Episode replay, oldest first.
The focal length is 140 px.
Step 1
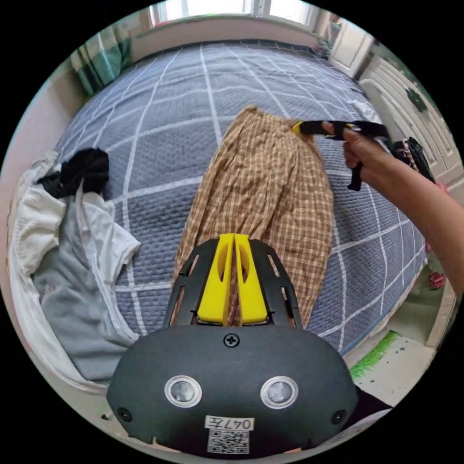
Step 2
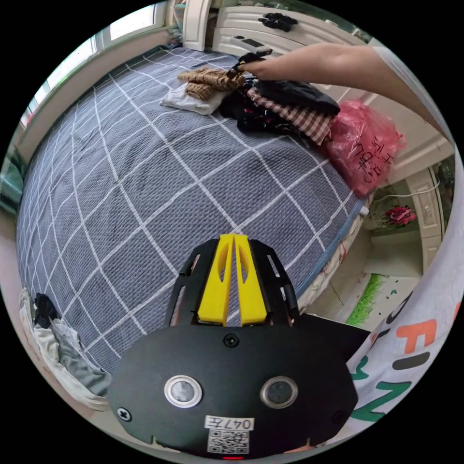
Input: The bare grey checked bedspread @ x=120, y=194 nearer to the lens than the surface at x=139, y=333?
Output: no
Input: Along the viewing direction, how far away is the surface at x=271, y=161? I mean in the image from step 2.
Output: Maybe 35.7 centimetres.
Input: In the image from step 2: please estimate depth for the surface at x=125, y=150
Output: About 30.2 centimetres from the camera.
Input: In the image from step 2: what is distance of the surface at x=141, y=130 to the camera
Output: 31.6 centimetres or so.
